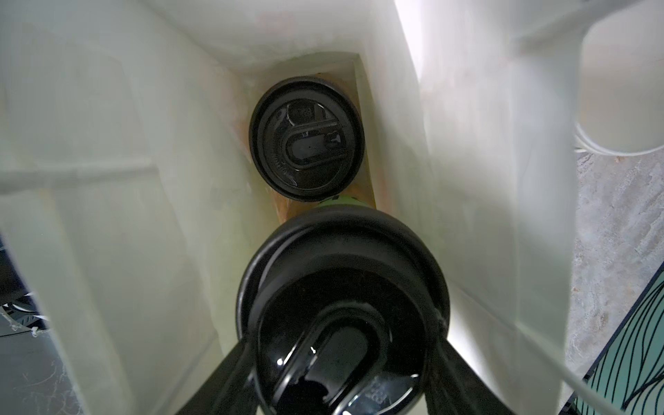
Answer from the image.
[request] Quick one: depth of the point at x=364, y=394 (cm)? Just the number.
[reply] 8.0
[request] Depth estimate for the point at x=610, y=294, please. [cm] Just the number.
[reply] 35.4
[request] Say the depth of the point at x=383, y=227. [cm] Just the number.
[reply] 8.4
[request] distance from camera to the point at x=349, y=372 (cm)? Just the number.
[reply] 7.9
